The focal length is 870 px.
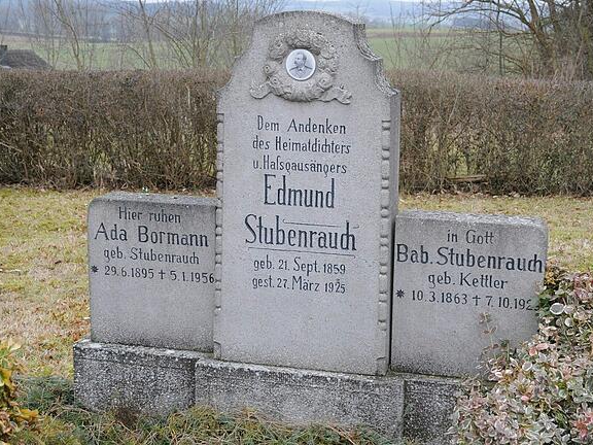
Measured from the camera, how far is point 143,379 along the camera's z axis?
4789 mm

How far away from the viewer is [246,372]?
4.55 m

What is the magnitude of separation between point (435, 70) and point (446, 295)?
9031mm

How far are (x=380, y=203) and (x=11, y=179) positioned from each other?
30.6ft

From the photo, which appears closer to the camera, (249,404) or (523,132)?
(249,404)

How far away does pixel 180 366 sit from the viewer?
4724 millimetres

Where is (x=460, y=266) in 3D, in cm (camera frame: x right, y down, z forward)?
(83, 22, 435)

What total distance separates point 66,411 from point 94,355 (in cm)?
33

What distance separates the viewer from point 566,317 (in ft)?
12.9

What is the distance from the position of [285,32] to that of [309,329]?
1512 mm

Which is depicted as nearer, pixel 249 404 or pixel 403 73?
pixel 249 404

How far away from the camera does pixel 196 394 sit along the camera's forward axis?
15.3ft

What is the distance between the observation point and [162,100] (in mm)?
11626

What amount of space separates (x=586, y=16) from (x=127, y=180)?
9551mm

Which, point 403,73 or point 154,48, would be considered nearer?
point 403,73

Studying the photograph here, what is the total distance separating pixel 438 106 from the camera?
37.5 feet

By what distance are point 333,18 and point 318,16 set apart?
71 mm

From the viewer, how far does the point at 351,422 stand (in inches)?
174

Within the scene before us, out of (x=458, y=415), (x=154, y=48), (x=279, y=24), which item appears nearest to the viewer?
(x=458, y=415)

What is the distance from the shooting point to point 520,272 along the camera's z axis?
4259mm

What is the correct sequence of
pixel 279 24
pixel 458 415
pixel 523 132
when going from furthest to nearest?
pixel 523 132 > pixel 279 24 > pixel 458 415

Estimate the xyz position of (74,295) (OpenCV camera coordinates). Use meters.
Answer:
(-1.81, 0.59, 7.11)

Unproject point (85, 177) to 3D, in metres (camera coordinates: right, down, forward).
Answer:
(-2.97, -0.63, 12.25)
